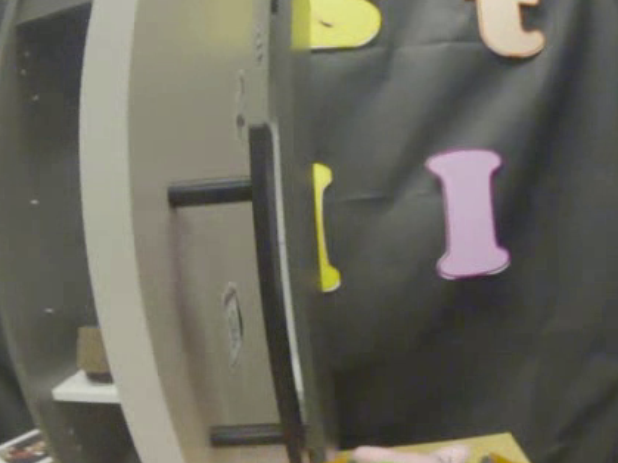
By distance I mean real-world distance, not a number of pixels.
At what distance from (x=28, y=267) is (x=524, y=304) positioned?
92.2 centimetres

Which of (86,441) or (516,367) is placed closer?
(86,441)

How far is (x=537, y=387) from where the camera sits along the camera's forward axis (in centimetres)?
92.0

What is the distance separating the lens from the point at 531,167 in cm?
89.7

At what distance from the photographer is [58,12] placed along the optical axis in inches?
20.42

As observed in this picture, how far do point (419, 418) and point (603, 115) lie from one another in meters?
0.878

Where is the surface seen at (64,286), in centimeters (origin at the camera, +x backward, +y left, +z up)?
(-64.1, 37.4, -8.2)

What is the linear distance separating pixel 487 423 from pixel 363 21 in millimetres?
1067

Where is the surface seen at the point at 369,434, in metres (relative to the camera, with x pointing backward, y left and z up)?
(-0.984, -0.122, -0.526)

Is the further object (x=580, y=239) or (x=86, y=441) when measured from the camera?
(x=580, y=239)

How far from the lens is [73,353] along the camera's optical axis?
0.631 m

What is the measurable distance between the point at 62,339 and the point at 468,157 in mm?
824

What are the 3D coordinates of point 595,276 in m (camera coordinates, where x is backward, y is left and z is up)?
(-0.877, -0.604, -0.101)

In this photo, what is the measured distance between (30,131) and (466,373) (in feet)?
3.213

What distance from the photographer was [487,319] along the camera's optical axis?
93.4 centimetres

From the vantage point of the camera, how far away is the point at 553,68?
2.820ft

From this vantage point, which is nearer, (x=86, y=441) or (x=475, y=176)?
(x=86, y=441)

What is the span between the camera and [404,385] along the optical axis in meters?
0.963

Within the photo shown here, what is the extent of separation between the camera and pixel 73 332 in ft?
2.103

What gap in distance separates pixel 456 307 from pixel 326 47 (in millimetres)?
683

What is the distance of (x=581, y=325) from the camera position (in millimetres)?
895
